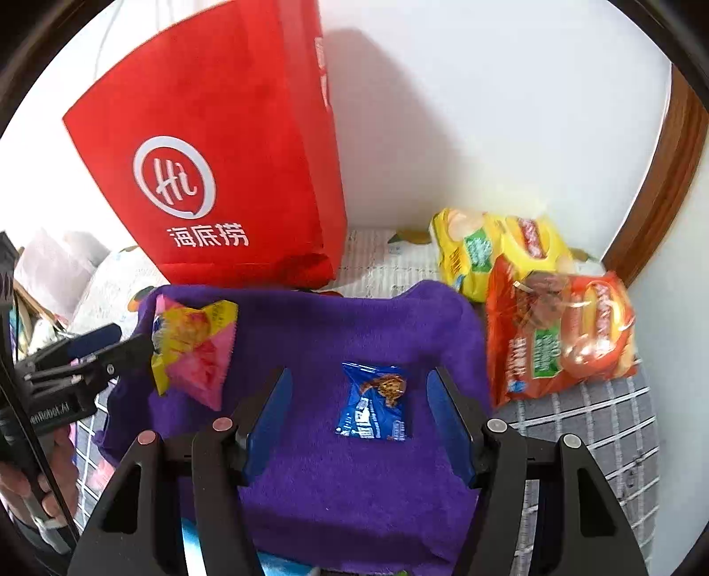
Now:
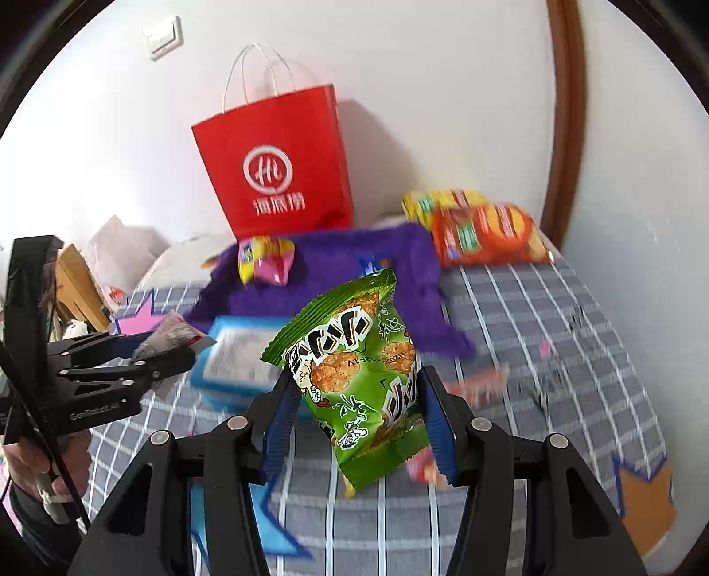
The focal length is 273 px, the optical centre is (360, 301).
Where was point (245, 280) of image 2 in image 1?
[160, 389]
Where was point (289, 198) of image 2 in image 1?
[219, 229]
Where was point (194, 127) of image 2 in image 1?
[65, 117]
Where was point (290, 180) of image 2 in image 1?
[212, 200]
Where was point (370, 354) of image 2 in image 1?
moved
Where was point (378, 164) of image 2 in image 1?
[396, 152]
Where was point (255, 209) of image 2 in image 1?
[173, 241]
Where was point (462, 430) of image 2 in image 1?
on the gripper
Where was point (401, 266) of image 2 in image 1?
[421, 394]
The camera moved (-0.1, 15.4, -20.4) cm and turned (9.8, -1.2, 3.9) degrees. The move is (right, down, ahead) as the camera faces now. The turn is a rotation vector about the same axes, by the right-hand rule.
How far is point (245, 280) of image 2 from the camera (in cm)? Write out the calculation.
Same point in image 1: (160, 389)
Lens distortion: too large to triangulate
Depth ~ 37.7 cm
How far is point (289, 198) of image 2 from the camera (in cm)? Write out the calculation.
Same point in image 1: (219, 229)
Lens distortion: too large to triangulate
Depth ~ 42.1 cm
